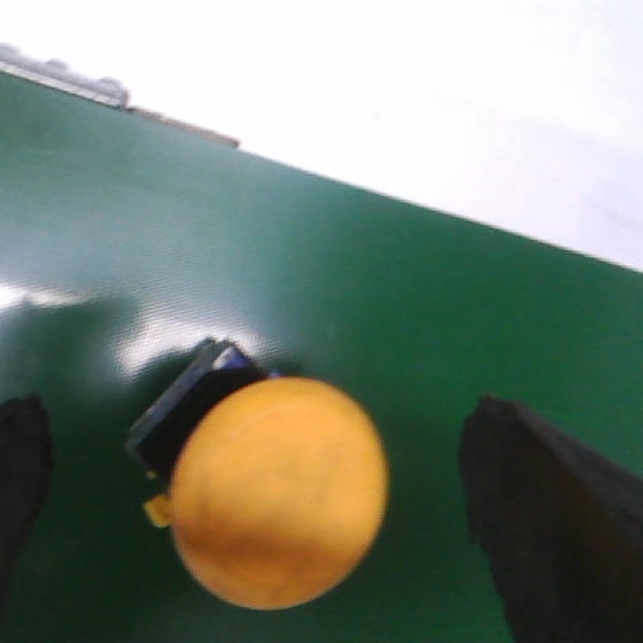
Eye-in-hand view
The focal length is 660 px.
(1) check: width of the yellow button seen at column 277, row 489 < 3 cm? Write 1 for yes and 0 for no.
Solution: 0
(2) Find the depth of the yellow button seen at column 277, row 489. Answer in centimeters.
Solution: 12.2
